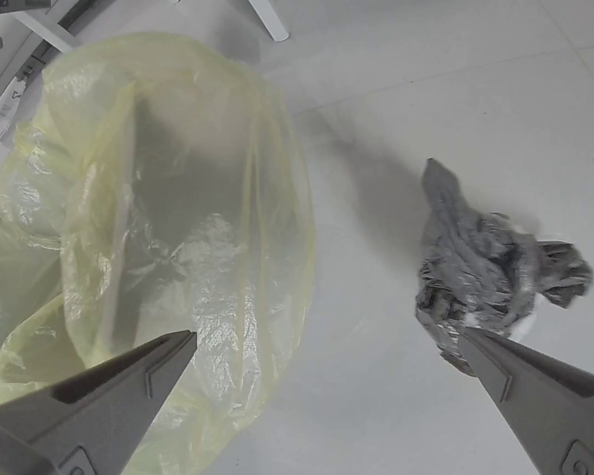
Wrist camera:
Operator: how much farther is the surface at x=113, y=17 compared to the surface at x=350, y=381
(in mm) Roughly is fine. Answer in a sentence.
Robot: Depth difference is 546 millimetres.
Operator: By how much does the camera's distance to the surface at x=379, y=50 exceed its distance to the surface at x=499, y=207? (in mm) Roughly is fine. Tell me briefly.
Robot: 81 millimetres behind.
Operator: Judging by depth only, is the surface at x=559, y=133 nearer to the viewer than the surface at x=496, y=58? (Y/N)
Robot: Y
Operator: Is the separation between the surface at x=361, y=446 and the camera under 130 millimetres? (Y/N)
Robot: N
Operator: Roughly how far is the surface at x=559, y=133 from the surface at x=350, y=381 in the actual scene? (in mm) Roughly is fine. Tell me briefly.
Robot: approx 340 millimetres
